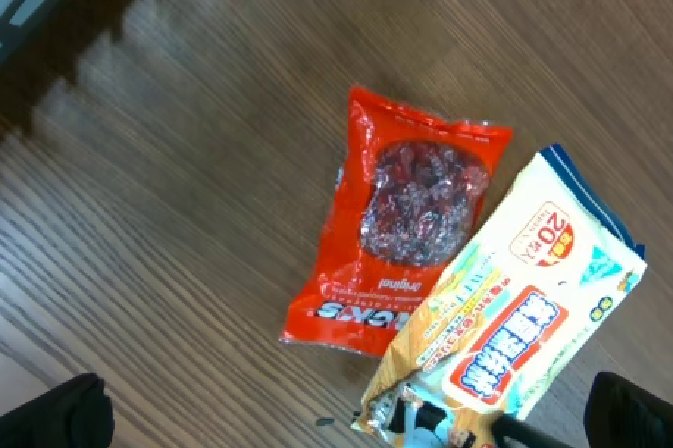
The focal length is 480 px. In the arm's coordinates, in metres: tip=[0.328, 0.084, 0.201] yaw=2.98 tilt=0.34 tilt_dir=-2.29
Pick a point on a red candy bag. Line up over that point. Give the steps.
Red candy bag: pixel (422, 162)
Spot straight below the gripper: (285, 227)
Offset right in the picture ≈ 0.077 m
Offset up in the picture ≈ 0.042 m
Picture right, in the arm's axes = (cos(yaw), sin(yaw)) = (cos(2.98), sin(2.98)) = (-0.987, 0.161)
Picture up, in the arm's axes = (-sin(yaw), cos(yaw)) = (-0.161, -0.987)
Move = offset right × picture right + offset up × picture up = 0.077 × (-0.987, 0.161) + 0.042 × (-0.161, -0.987) = (-0.083, -0.029) m
Target = tip + move = (0.328, 0.084) + (-0.083, -0.029) = (0.245, 0.055) m
Distance to move = √((-0.083)² + (-0.029)²) = 0.088 m
Already lined up (within 0.02 m)? 0.088 ≥ 0.02, so no
